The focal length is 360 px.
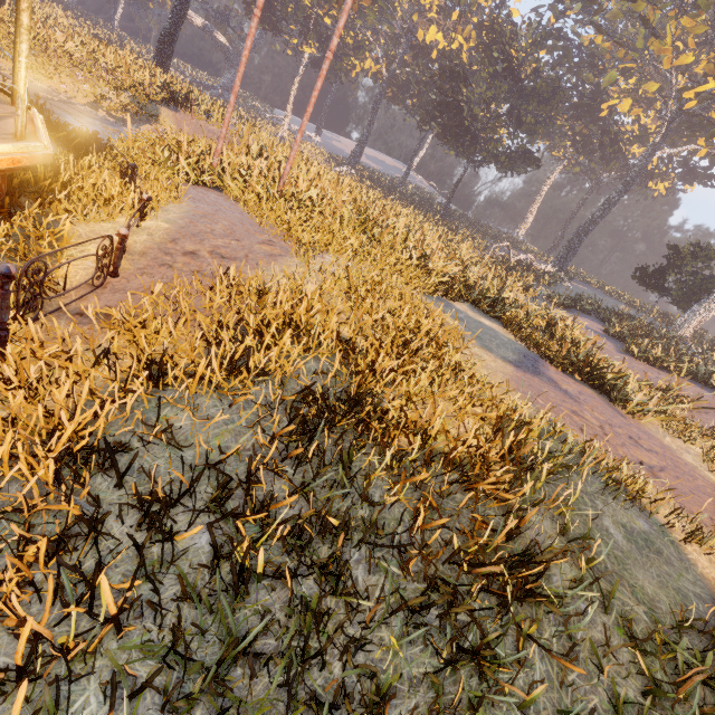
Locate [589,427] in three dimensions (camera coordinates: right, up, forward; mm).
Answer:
(4326, -1303, 6672)

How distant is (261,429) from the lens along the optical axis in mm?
3531

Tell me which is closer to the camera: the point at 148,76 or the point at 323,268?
the point at 323,268

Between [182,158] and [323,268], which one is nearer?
[323,268]

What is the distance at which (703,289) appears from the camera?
2411 cm

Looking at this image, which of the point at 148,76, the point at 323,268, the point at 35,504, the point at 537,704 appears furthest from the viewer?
the point at 148,76

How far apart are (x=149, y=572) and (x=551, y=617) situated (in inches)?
119

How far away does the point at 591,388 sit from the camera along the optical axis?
968 centimetres

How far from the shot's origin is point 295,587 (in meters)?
2.48

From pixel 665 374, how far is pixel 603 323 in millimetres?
9277

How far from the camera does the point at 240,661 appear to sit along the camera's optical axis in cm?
215

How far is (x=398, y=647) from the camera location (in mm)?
2273

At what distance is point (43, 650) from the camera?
2.03 metres

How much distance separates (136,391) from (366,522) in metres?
2.48

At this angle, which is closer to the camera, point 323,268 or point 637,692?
point 637,692

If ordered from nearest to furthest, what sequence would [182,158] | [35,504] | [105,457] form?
[35,504] < [105,457] < [182,158]

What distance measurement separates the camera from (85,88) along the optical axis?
17.5 m

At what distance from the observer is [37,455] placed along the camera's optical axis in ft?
9.27

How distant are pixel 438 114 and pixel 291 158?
3337 cm

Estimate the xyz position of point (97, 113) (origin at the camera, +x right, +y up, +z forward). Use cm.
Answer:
(-1206, 1133, 1659)

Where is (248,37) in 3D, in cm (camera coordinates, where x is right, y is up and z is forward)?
(-284, 834, 932)

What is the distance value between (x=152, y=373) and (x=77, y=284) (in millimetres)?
2342

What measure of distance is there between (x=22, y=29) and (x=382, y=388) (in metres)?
6.03
